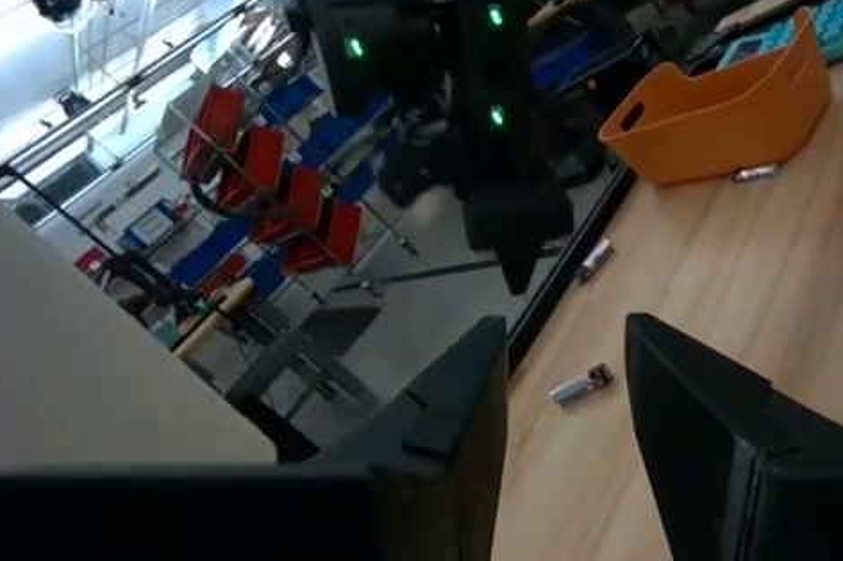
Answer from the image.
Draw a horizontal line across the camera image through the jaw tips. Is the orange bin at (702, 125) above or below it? above
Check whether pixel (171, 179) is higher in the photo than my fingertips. yes
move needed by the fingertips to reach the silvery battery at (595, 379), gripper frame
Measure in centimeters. right: 6, then down: 19, then forward: 28
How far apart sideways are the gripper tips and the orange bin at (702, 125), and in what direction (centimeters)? right: 16
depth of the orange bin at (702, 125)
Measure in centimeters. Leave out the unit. 51
